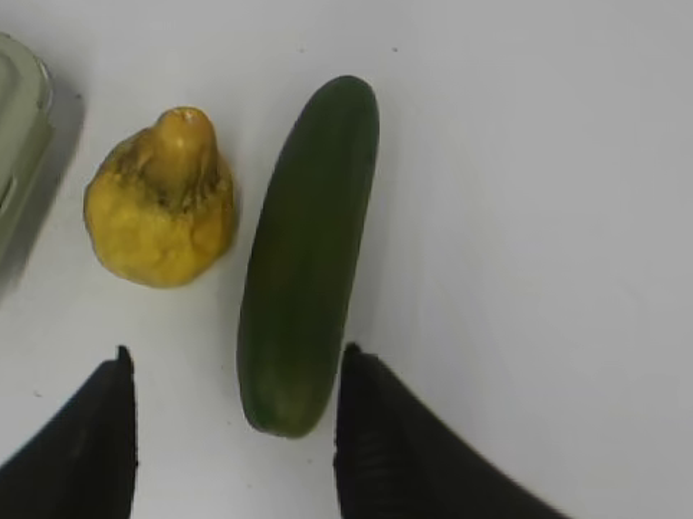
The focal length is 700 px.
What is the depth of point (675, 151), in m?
0.369
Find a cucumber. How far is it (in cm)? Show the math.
Location: (312, 220)
Edge pixels: (271, 432), (337, 78)
Size in the image = sqrt((337 - 271)**2 + (432 - 78)**2) = 360 px
Actual size ~ 17.4 cm
Distance = focal length * actual size / size in the image = 700 * 17.4 / 360 = 33.8 cm
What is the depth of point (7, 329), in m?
0.331
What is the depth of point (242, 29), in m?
0.386
